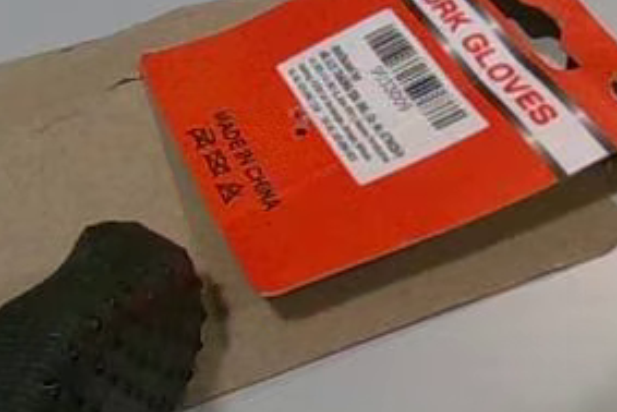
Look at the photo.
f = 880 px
in camera coordinates (x right, y down, z forward), what is the position of the label? use m.

(-0.008, -0.015, 0.116)

Report x, y, z in m for the brown card, relative to the camera, with axes x right, y down, z forward.

(-0.054, -0.009, 0.122)

